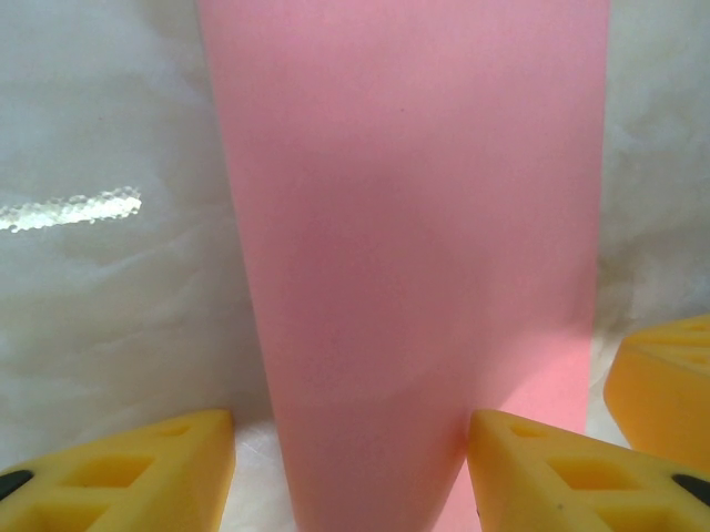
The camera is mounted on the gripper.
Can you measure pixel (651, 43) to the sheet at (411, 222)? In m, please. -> About 0.07m apart.
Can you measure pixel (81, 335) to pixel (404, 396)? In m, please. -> About 0.07m apart.
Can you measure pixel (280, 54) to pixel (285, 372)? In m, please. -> About 0.06m apart.
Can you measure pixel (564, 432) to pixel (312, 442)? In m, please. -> About 0.05m apart.
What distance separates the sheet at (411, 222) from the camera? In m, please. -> 0.09m or so.
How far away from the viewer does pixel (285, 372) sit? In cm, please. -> Close to 9cm.
